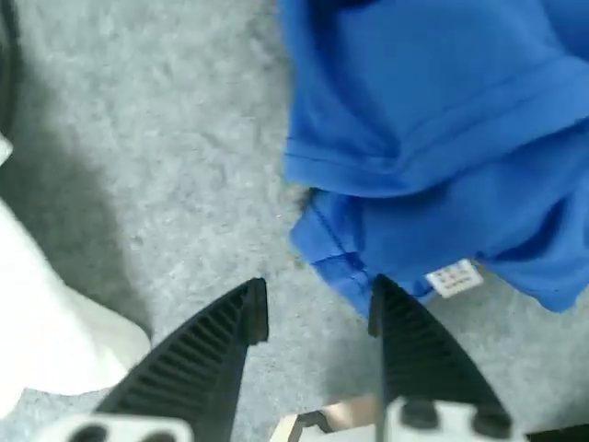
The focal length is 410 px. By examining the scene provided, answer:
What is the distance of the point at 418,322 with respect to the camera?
106 millimetres

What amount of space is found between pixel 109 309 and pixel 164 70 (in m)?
0.132

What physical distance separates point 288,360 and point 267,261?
0.065 m

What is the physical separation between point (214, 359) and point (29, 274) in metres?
0.121

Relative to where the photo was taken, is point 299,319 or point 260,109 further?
point 299,319

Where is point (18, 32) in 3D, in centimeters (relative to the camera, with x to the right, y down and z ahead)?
(-12.2, -8.5, 18.5)

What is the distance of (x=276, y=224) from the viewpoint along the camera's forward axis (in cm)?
21.7

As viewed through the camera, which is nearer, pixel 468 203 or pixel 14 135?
pixel 468 203

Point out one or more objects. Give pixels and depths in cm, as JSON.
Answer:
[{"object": "white shirt", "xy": [46, 341], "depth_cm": 18.6}, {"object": "blue shirt", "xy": [443, 138], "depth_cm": 15.8}]

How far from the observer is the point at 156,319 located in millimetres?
237

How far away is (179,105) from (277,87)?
47mm

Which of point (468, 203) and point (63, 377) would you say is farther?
point (63, 377)

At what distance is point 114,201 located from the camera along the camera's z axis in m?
0.212

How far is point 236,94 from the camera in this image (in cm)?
19.5

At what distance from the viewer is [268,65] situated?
191 mm

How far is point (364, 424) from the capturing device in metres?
0.262

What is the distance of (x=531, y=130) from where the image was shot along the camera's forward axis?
0.143 meters

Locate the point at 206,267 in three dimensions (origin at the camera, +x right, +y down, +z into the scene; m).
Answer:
(-0.047, 0.025, 0.225)
